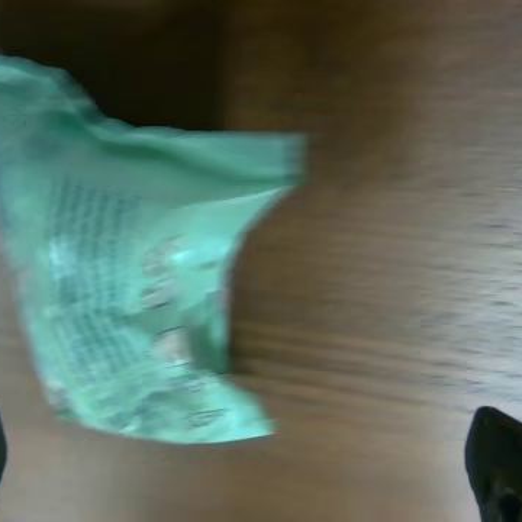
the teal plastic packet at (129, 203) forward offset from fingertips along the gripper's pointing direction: 2.1cm
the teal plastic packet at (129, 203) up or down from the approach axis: up
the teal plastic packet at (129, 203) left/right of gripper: left
